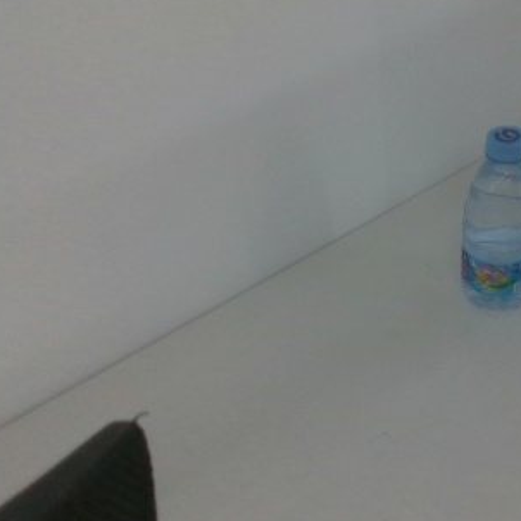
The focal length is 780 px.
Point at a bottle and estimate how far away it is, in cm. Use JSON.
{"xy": [504, 200], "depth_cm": 62.1}
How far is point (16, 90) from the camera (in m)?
0.52
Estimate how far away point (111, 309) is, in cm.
65.9
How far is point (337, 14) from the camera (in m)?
0.66
